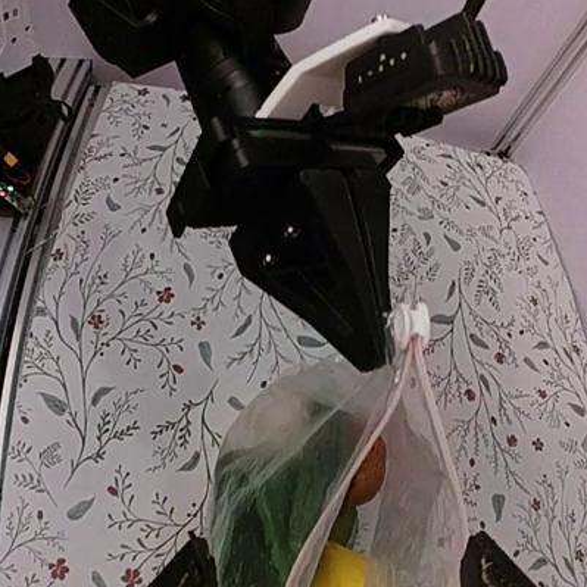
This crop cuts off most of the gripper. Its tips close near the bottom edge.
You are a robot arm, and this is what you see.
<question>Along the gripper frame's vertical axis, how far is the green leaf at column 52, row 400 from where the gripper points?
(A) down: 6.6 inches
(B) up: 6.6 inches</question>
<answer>A</answer>
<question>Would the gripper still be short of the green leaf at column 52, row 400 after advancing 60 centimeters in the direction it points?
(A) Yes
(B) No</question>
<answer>B</answer>
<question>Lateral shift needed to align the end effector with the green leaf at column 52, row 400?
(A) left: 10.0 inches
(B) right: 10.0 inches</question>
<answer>A</answer>
